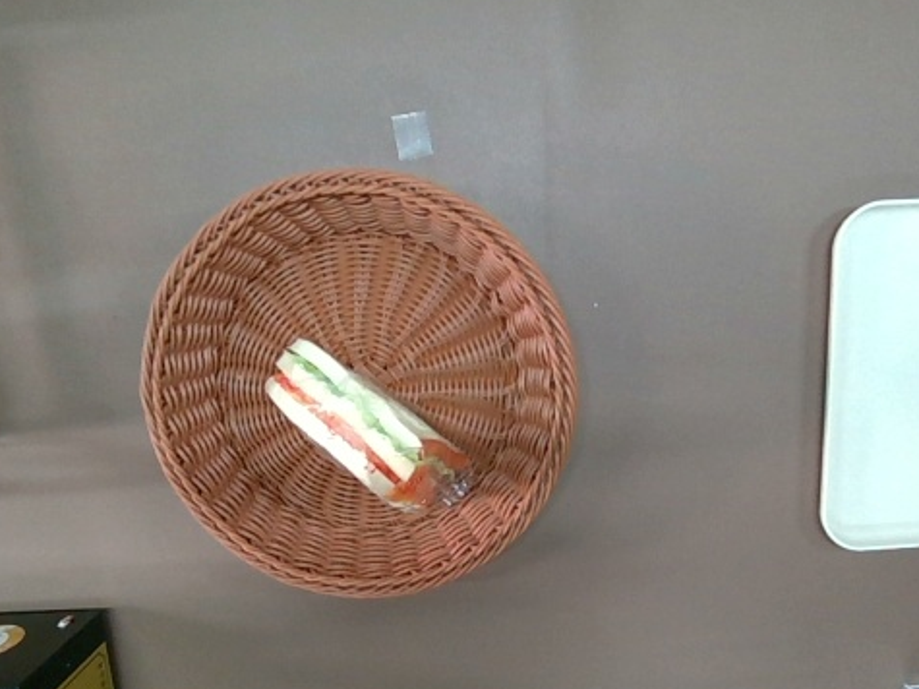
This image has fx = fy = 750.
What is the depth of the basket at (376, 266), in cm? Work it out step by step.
Real size ≈ 29.3 cm
Edge pixels: (142, 384), (575, 384)
Apparent size = 575 − 142 = 433 px
Depth = focal length × real size / apparent size = 750 × 29.3 / 433 = 50.8 cm
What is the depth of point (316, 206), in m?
0.493
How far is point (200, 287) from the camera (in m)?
0.501
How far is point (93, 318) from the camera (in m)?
0.548
